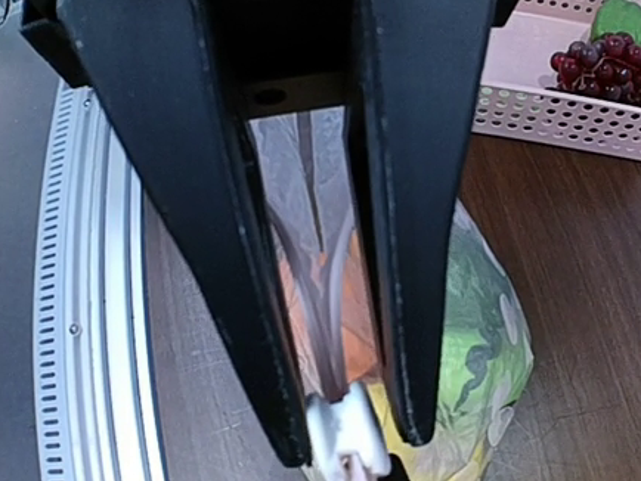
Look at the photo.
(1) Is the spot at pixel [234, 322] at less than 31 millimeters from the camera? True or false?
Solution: False.
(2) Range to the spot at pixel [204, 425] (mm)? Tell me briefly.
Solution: About 380 millimeters.
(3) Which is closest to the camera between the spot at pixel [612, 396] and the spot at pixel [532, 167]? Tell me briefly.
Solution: The spot at pixel [612, 396], by the look of it.
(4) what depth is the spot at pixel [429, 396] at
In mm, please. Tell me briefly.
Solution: It's 70 millimeters away.
